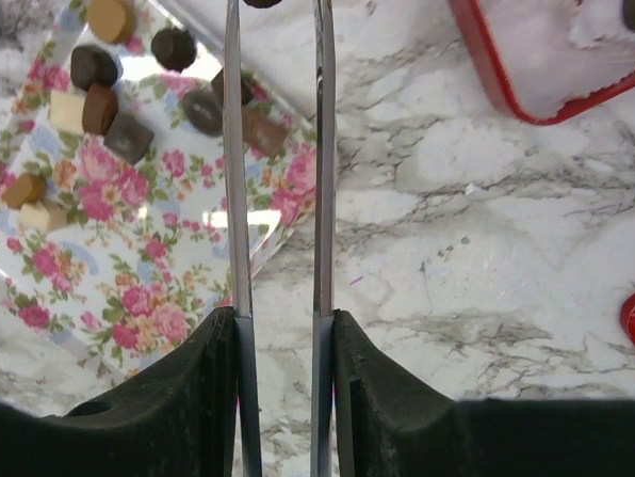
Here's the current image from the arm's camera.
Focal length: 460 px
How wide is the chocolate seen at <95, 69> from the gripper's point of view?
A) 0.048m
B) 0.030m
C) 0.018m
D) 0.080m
B) 0.030m
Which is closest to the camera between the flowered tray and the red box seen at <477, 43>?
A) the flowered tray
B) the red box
B) the red box
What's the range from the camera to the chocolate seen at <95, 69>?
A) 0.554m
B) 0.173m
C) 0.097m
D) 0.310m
D) 0.310m
